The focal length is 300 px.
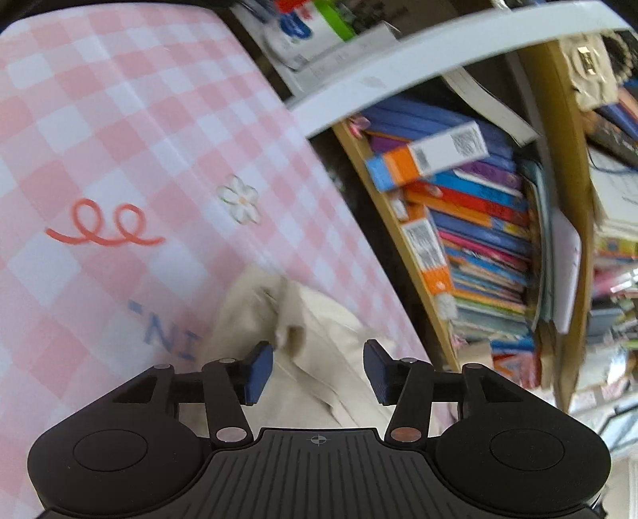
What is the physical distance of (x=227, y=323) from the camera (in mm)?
165

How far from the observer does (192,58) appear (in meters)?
0.186

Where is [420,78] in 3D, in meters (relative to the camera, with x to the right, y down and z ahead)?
(0.104, -0.202, 0.243)

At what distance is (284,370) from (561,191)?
47.1 centimetres

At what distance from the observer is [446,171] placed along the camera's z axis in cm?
38.0

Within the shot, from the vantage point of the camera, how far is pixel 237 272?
0.605ft

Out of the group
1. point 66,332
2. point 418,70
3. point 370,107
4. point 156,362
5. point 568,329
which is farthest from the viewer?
point 568,329

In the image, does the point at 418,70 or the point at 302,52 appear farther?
the point at 302,52

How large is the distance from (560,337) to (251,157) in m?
0.777

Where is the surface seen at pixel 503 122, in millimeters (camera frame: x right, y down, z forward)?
(229, -191, 283)

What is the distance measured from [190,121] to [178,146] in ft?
0.089

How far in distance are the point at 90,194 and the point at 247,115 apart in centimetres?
17.0

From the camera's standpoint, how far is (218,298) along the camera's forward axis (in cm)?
16.7

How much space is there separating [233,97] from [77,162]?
16.3cm

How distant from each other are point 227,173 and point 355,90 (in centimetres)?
17.7

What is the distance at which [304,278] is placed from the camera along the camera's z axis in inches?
9.60

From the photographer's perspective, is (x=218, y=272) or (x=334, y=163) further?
(x=334, y=163)

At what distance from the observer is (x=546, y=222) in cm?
34.3

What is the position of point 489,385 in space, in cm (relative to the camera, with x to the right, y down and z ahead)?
(5.4, 3.5, 8.0)

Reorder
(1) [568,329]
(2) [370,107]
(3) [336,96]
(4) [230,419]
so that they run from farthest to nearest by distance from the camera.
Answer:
(1) [568,329], (2) [370,107], (3) [336,96], (4) [230,419]

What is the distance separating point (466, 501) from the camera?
38 millimetres

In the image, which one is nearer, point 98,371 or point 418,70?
point 98,371

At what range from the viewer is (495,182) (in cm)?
36.7
